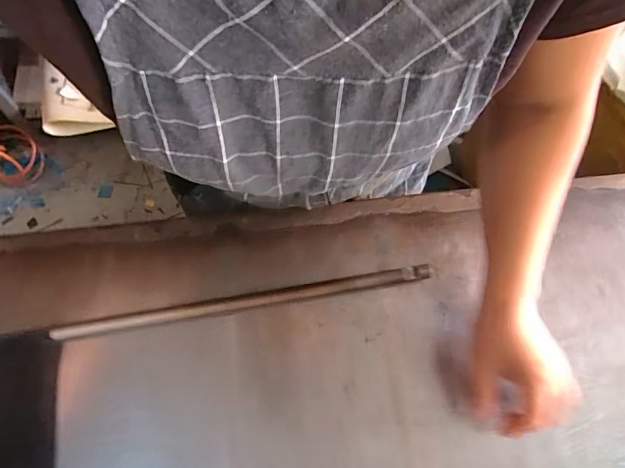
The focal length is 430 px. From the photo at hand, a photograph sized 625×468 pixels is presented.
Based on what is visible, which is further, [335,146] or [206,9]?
[335,146]

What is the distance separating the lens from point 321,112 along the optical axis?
10.49 inches

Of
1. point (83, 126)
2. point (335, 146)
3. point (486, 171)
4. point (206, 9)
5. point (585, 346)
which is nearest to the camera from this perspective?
point (206, 9)

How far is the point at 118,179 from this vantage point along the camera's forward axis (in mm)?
1366

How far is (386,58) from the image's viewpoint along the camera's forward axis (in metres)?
0.23

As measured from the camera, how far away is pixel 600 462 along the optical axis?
430 millimetres

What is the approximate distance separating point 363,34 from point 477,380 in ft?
1.07

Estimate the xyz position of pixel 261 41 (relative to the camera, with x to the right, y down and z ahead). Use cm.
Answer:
(-2.7, -9.9, 22.3)

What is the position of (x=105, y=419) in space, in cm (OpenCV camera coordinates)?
(-20.0, 17.9, 41.6)

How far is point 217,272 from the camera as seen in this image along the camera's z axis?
474 millimetres

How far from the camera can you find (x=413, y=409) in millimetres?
438

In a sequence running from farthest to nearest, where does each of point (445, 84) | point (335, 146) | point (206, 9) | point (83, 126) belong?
point (83, 126) > point (335, 146) > point (445, 84) > point (206, 9)

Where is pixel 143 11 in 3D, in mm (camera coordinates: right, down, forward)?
(-80, -106, 204)

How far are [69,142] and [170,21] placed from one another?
53.82 inches

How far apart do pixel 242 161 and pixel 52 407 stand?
31.6cm

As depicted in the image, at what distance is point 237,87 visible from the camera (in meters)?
0.25

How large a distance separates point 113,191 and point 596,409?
132.3 cm

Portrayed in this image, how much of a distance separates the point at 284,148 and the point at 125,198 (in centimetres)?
119.4

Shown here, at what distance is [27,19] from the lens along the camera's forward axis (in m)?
0.21

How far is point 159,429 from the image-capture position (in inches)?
16.39

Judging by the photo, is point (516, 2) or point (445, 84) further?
point (445, 84)

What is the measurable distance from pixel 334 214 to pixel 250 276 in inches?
4.78

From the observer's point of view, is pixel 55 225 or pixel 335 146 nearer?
pixel 335 146
